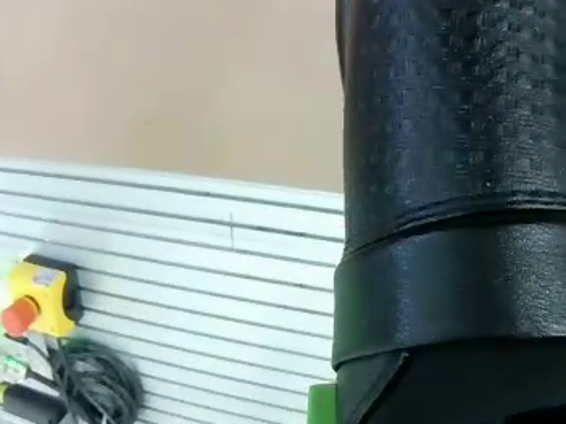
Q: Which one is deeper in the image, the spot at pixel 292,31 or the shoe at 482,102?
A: The spot at pixel 292,31.
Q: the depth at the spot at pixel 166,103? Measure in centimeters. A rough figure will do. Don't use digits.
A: Forty-one centimetres.
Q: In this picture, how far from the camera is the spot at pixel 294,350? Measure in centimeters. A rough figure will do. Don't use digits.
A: Sixty-five centimetres.
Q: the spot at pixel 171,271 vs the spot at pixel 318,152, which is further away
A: The spot at pixel 171,271.
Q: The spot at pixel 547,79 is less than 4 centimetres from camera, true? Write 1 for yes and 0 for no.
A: 0
